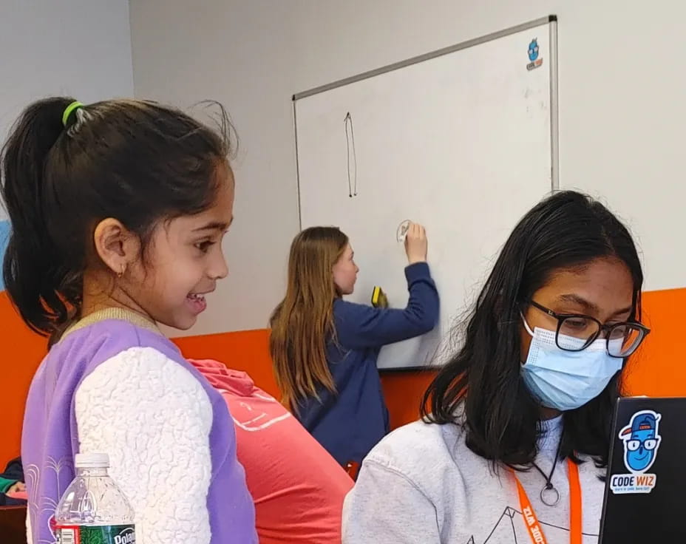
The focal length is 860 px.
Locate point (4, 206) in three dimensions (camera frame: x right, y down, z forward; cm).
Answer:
(-42, -8, 108)

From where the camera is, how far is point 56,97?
3.66 ft

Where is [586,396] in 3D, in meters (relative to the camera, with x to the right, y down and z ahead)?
(0.36, 0.18, 1.26)

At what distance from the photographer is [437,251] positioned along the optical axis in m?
2.85

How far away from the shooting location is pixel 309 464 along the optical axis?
4.59 ft

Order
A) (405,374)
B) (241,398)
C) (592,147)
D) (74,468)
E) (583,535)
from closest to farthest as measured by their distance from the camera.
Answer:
(74,468) → (583,535) → (241,398) → (592,147) → (405,374)

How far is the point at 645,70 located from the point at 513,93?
16.6 inches

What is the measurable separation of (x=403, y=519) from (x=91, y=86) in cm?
357

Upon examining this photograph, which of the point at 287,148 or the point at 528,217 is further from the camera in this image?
the point at 287,148

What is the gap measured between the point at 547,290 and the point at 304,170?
2237mm

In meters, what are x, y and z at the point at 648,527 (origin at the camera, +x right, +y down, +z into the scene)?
(0.28, 0.23, 0.79)

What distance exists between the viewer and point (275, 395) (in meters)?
3.50

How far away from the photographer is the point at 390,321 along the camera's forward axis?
2.84 metres

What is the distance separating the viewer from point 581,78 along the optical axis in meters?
2.47

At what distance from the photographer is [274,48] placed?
3.55m

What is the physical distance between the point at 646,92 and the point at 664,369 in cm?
74

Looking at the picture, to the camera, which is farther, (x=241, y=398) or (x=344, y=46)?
(x=344, y=46)

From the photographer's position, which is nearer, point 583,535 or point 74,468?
point 74,468

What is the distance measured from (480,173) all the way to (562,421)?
153 centimetres

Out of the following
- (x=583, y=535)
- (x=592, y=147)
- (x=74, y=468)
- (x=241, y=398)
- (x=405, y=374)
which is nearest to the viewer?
(x=74, y=468)

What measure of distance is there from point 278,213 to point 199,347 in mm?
840

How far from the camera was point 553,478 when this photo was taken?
1.22 metres

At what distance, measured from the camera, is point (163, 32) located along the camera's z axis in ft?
13.6
